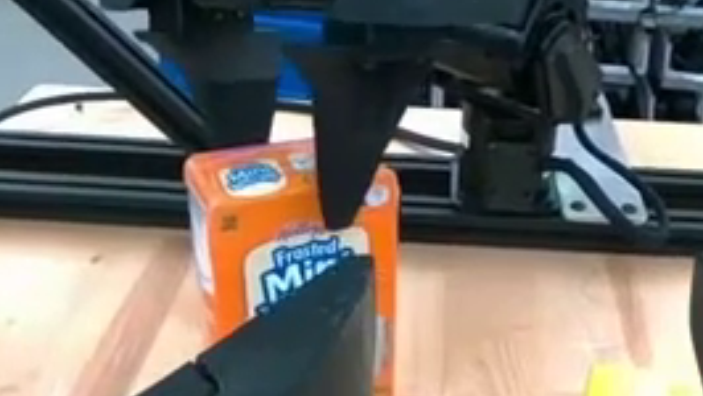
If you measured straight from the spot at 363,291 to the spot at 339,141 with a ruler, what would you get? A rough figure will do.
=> The distance is about 0.22 meters.
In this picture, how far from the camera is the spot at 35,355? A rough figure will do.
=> 0.42 meters, roughly.
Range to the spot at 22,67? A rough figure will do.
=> Depth: 2.70 meters.
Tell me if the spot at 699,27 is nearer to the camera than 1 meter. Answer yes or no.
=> No.
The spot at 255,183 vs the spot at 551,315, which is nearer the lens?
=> The spot at 255,183 sits closer.
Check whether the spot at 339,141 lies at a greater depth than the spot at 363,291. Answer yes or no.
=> Yes.
